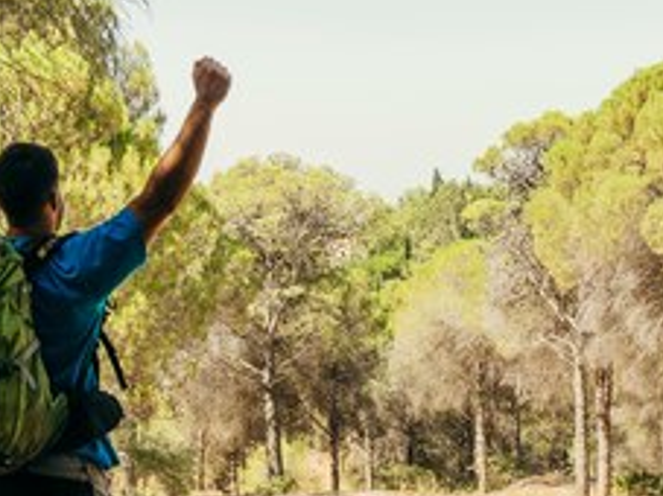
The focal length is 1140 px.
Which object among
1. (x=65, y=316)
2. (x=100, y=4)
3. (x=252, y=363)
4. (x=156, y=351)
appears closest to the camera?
(x=65, y=316)

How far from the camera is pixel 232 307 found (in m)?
30.4

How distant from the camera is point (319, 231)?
35028 millimetres

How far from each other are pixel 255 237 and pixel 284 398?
6.19 metres

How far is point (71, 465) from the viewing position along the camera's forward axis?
3.05 m

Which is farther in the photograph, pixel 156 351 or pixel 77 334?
pixel 156 351

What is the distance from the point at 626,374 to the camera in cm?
2443

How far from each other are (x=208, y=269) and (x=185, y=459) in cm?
652

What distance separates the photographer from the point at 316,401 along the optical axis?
37414 mm

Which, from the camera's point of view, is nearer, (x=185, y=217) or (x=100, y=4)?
(x=100, y=4)

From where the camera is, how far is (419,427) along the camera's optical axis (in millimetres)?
42834

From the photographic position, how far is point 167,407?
86.7 ft

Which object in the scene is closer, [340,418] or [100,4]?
[100,4]

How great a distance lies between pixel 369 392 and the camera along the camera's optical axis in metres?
37.8

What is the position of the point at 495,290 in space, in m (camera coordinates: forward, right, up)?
(26.67, 3.83, -1.02)

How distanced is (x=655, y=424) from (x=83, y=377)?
30.5 m

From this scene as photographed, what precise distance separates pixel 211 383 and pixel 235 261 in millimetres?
9881

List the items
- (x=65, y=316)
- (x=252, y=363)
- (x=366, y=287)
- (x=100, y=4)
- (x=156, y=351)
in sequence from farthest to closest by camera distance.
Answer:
(x=366, y=287)
(x=252, y=363)
(x=156, y=351)
(x=100, y=4)
(x=65, y=316)

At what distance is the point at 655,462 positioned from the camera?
37312 millimetres

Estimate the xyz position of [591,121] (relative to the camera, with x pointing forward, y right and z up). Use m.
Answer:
(24.56, 5.54, 2.67)

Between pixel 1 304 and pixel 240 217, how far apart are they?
3180 cm

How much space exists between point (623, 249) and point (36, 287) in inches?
777

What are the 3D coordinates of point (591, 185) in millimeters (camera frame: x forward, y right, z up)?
(23286, 5276, 1247)
